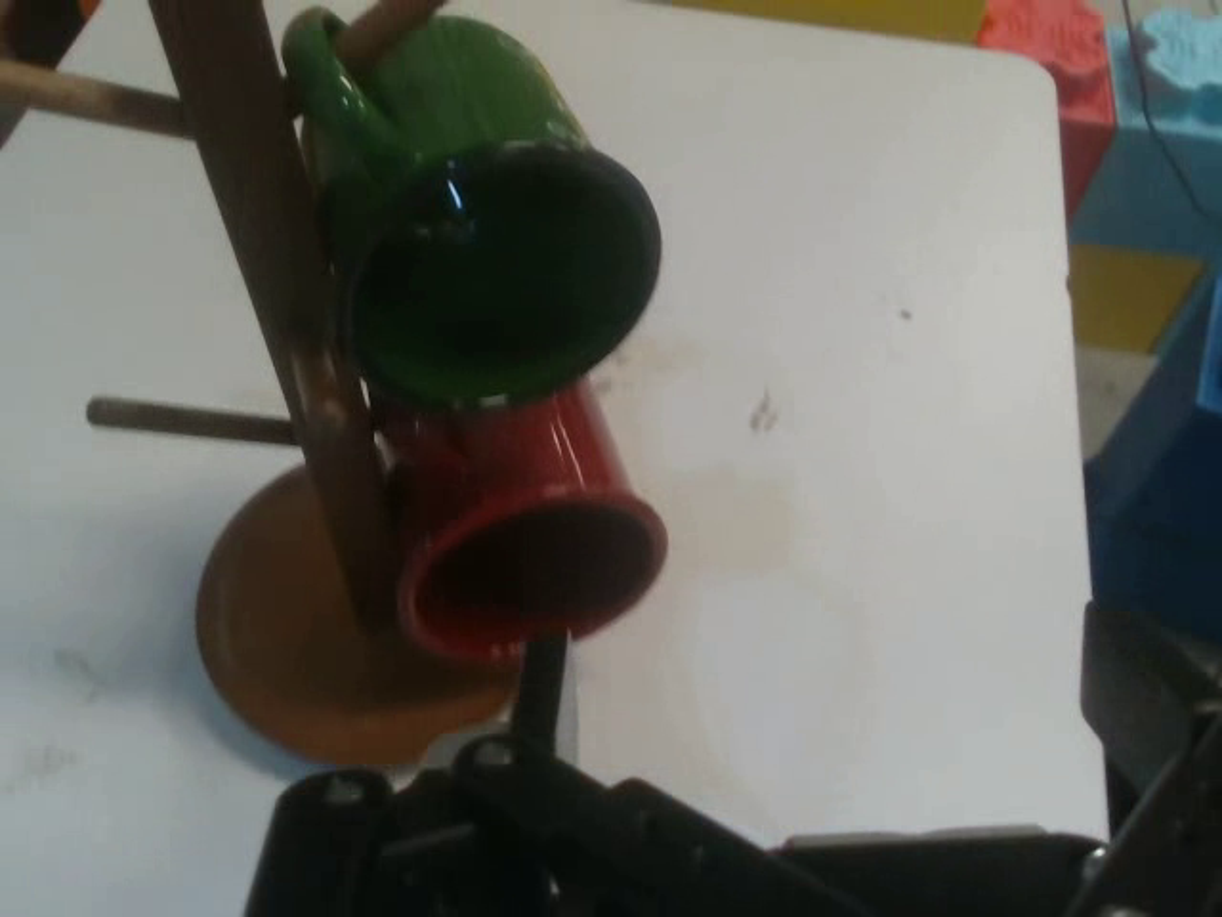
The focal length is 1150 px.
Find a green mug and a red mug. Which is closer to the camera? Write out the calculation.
Green mug: at (499, 247), depth ≈ 35.7 cm
Red mug: at (531, 539), depth ≈ 46.3 cm
Depths: 35.7 < 46.3
Closer to the camera: green mug
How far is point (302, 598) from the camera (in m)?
0.476
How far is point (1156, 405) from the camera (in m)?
0.998
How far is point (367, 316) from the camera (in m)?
0.314
